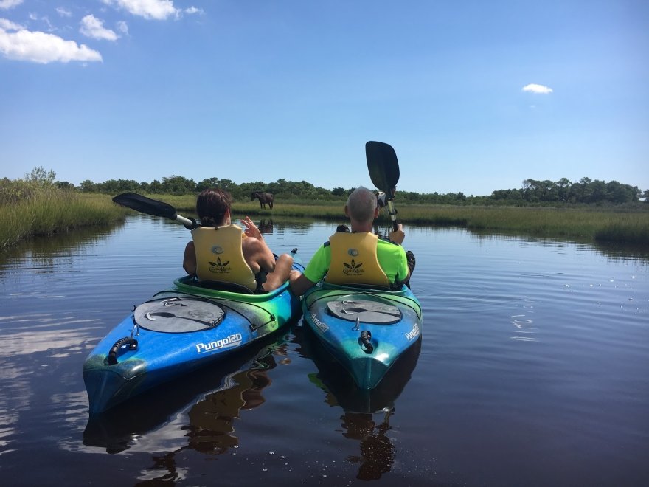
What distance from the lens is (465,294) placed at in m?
7.81

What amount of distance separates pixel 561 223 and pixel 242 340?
2200cm

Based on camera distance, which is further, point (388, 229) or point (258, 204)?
point (258, 204)

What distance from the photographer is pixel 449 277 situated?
9422mm

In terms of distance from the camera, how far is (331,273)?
4.99 metres

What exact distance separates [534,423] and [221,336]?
100 inches

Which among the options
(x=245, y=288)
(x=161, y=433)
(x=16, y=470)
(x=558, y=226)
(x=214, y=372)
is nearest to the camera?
(x=16, y=470)

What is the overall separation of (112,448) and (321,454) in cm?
126

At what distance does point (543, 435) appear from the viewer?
3104mm

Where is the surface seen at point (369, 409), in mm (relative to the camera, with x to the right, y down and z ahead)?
(335, 1229, 3404)

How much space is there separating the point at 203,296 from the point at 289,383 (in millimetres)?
1335

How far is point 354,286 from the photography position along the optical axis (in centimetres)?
500

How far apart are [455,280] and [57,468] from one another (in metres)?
7.76

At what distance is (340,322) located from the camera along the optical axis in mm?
4137

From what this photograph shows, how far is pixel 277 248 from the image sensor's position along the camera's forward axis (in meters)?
13.1

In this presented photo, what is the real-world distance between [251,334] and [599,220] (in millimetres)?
23212

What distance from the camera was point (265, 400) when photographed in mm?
3523

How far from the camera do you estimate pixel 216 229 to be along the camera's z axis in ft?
14.9

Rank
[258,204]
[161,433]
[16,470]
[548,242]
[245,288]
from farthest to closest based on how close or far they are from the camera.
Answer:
[258,204]
[548,242]
[245,288]
[161,433]
[16,470]

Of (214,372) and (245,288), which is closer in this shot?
(214,372)

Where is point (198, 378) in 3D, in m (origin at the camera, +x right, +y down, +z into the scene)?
(-1.07, 1.15, 3.93)

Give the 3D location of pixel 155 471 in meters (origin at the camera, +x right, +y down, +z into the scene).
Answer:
(-0.93, 1.25, 2.54)

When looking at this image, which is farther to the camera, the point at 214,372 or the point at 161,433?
the point at 214,372
